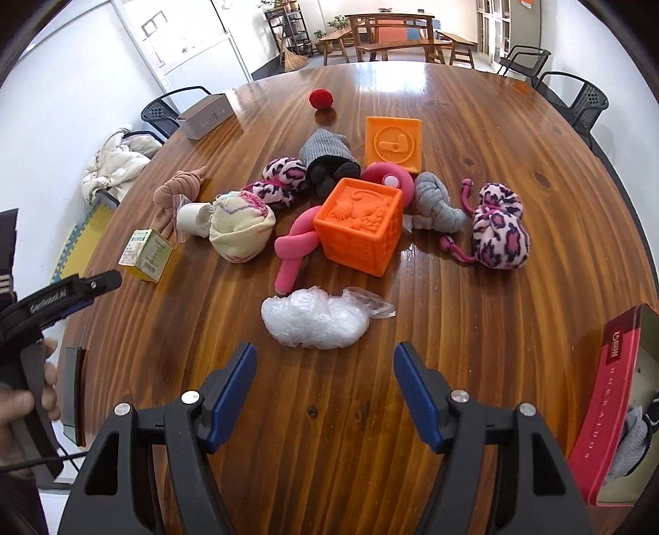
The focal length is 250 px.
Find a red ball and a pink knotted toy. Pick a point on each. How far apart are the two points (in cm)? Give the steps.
Red ball: at (321, 99), depth ≈ 34.0 cm
Pink knotted toy: at (297, 247), depth ≈ 19.4 cm
Offset across the image ≈ 27.5 cm
Depth offset = 34.0 - 19.4 = 14.6 cm
Distance = √(offset across the image² + depth offset²) = √(27.5² + 14.6²) = 31.1 cm
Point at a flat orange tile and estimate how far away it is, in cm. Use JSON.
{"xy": [393, 142], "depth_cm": 20.5}
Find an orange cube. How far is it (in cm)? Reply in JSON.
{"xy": [361, 224], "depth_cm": 17.3}
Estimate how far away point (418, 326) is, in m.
0.184
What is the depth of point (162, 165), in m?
0.431
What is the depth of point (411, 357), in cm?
9.6
